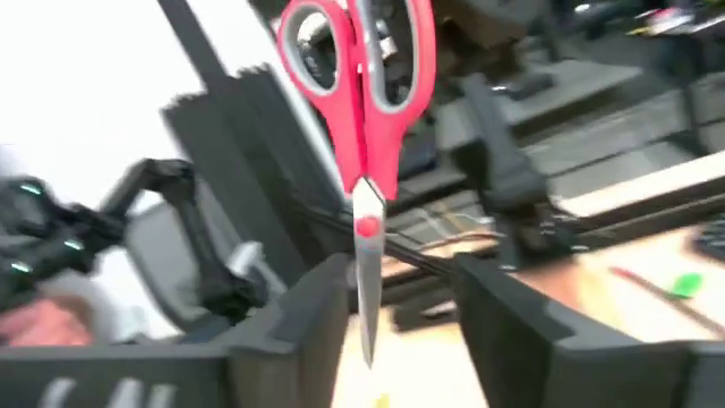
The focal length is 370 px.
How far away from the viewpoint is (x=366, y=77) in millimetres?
132

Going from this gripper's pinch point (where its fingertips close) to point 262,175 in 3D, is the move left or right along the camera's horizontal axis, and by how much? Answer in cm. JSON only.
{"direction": "left", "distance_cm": 19.0}

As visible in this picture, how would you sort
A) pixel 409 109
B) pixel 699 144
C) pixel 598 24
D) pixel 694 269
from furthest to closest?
pixel 598 24 → pixel 699 144 → pixel 694 269 → pixel 409 109

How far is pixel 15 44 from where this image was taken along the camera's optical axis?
2.363 metres

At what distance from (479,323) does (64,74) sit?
3.344 m

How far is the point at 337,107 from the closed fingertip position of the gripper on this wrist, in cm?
6.7

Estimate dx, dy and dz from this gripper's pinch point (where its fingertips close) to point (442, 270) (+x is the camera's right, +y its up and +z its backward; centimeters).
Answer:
(11.3, -9.4, -51.7)

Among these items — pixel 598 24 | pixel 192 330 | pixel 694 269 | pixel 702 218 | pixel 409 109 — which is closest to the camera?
pixel 409 109

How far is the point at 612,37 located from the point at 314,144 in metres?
2.634

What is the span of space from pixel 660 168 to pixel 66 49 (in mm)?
3981

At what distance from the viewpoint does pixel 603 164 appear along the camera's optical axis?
101.91 inches

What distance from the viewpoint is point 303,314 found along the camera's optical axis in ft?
0.221

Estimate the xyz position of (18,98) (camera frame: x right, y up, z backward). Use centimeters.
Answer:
(-228.5, 68.9, -236.6)

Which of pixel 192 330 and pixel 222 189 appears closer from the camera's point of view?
pixel 192 330

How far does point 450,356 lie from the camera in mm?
501

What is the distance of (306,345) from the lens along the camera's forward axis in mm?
61

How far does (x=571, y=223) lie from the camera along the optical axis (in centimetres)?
59.1

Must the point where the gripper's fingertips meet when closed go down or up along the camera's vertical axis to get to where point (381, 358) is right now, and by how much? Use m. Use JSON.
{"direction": "down", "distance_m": 0.217}

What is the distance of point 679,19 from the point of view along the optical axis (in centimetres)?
187.1

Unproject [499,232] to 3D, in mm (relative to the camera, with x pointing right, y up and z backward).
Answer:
(210, -47, -597)

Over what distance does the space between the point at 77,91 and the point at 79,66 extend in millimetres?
187

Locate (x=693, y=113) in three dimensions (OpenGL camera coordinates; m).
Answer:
(1.913, 0.533, -2.149)

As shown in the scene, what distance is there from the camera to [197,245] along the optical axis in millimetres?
721

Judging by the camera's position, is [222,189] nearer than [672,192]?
No

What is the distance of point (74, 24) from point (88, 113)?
2.126 ft

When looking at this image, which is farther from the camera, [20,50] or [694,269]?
[20,50]

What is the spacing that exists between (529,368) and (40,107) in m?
3.304
